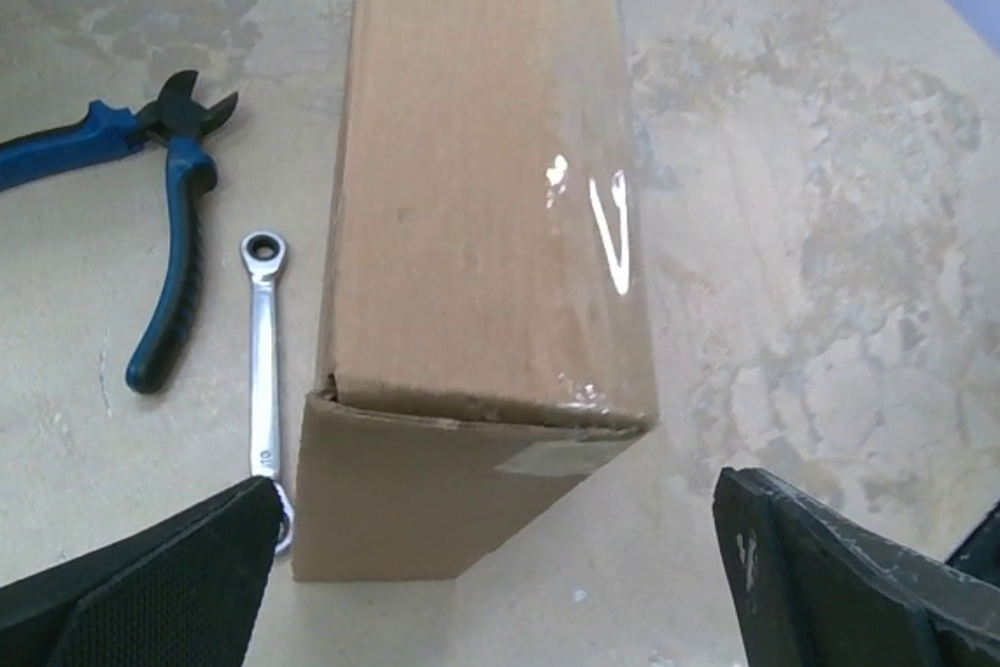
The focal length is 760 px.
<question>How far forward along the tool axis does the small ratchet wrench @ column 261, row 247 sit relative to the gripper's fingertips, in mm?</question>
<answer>About 174mm.</answer>
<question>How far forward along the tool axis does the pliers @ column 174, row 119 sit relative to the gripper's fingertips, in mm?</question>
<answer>About 210mm.</answer>
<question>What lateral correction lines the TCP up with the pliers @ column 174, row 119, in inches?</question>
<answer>Left by 6.0in.</answer>
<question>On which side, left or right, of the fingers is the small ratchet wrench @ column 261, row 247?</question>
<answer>Left.</answer>
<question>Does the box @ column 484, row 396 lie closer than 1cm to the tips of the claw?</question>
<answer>No.</answer>
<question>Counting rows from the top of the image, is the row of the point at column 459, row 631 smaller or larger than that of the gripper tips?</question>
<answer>Larger.</answer>
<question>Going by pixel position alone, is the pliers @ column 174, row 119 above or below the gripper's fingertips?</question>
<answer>Above.</answer>
